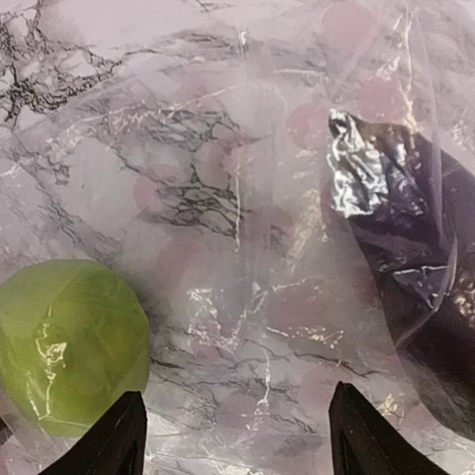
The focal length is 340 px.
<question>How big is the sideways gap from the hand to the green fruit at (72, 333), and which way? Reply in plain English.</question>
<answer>Measured left/right from the fingertips, the green fruit at (72, 333) sits 0.054 metres left.</answer>
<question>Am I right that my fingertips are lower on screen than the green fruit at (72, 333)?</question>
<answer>Yes.</answer>
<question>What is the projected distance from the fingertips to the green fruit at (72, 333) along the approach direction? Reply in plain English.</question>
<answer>The gripper's remaining advance to be level with the green fruit at (72, 333) is 0.015 metres.</answer>
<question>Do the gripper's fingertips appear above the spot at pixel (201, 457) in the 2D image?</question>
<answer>Yes.</answer>
